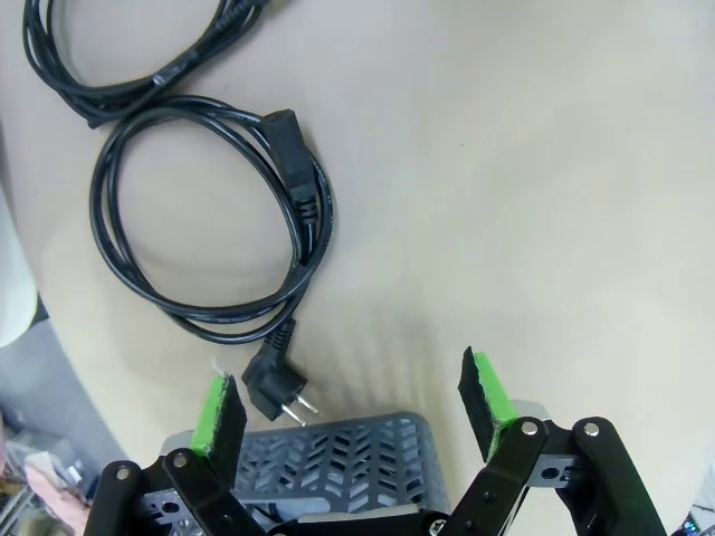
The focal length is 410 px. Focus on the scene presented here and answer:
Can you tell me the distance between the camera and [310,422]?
28.7 centimetres

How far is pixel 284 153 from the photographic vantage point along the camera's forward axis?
187 mm

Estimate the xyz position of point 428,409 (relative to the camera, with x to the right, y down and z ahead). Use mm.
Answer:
(49, 96, 276)

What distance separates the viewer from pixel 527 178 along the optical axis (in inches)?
8.41

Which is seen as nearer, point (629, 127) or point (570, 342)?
point (629, 127)

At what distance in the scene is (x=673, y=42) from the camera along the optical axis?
0.170 metres

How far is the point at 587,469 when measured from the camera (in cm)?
8.2

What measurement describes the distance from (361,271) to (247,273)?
0.234 ft

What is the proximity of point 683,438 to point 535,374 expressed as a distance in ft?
0.704

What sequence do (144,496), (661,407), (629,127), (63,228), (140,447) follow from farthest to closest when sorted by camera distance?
(140,447) > (661,407) > (63,228) > (629,127) > (144,496)

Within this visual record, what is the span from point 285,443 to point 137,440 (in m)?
0.161

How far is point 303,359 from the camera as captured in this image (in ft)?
0.875

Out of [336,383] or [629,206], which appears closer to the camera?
[629,206]

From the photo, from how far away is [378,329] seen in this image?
0.835 feet

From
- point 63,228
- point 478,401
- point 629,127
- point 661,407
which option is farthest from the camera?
point 661,407

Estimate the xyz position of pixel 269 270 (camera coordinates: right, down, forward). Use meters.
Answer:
(-0.055, -0.002, 0.245)

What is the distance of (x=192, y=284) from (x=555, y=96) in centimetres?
25.2

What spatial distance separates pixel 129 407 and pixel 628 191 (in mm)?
414

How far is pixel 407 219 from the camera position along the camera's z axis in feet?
0.747

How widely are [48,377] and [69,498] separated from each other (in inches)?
26.85

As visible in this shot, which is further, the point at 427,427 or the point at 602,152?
the point at 427,427

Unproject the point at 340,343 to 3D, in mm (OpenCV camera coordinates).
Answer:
(-12, 45, 260)

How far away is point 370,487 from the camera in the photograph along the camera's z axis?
21.4 centimetres
